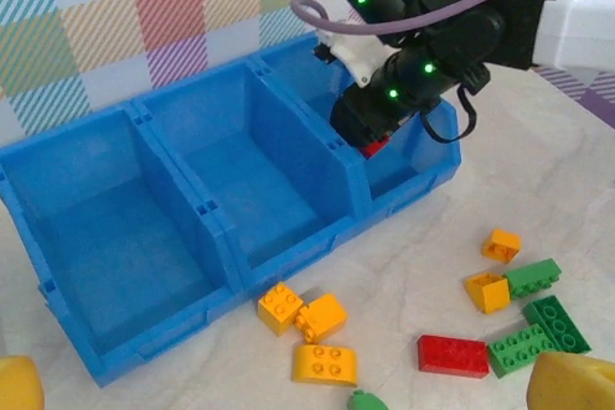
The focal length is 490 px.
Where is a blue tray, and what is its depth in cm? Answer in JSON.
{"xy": [169, 205], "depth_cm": 53.3}
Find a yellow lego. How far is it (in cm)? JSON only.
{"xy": [331, 366], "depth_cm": 46.1}
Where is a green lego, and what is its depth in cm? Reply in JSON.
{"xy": [547, 312], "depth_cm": 51.1}
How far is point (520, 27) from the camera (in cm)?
34.3
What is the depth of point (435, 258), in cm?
56.3
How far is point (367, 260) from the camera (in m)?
0.56
